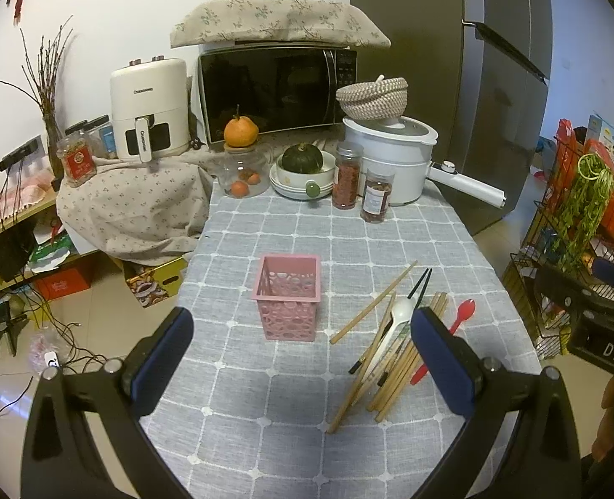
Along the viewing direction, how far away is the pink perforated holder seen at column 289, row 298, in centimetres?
~28.0 centimetres
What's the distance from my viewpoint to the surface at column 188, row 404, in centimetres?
~25.7 centimetres
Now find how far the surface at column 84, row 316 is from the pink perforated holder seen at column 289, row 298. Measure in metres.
~0.876 metres
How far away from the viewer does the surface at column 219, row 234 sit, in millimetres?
~507 millimetres
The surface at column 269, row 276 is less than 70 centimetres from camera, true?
yes
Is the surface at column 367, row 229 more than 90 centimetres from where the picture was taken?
no
